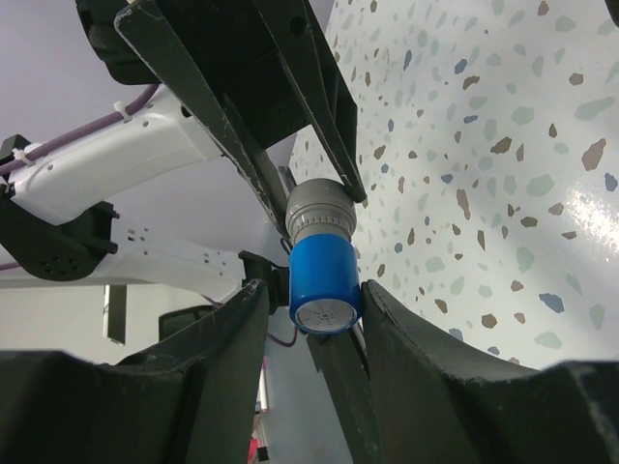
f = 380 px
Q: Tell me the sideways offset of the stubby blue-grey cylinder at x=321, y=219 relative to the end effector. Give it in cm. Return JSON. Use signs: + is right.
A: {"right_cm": 0.3}
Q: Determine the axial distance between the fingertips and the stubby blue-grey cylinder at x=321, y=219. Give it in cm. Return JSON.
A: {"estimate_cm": 2.5}
